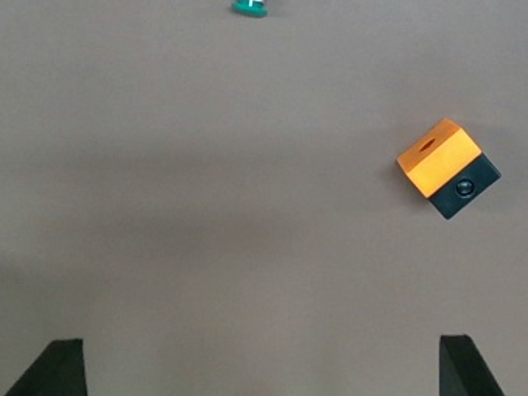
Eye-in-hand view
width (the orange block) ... 7.2 centimeters
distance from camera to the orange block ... 59.2 centimeters
